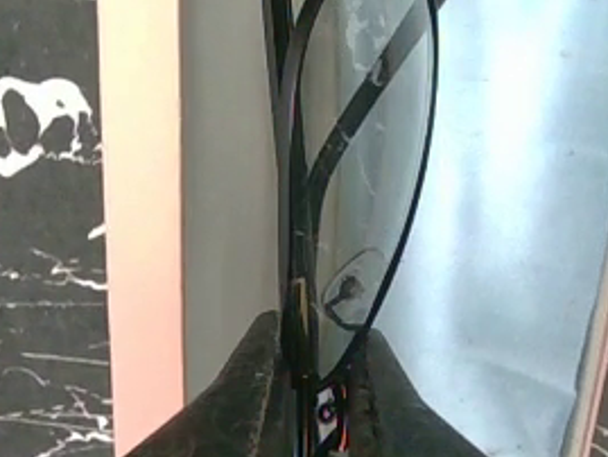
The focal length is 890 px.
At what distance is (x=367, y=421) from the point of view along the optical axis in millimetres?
100

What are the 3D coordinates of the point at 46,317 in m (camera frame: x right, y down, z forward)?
(-0.074, 0.026, 0.256)

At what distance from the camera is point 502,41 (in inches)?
7.62

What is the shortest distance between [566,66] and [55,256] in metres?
0.145

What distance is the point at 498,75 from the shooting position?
0.197 m

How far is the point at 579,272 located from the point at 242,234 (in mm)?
91

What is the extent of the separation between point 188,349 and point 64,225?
113 millimetres

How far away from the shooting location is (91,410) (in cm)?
26.2

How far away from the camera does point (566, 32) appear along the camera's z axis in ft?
0.612

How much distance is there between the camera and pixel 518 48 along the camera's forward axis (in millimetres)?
193

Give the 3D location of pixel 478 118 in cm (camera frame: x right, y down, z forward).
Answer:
(4.0, -2.5, 20.2)

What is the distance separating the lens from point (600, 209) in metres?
0.201

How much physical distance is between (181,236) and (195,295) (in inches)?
0.47

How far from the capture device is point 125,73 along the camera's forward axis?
0.425ft

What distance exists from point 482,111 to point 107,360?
0.128 metres

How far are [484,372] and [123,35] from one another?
0.436 ft

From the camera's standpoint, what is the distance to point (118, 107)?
132 mm

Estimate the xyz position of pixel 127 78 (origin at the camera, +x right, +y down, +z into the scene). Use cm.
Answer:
(-2.6, -2.2, 13.0)
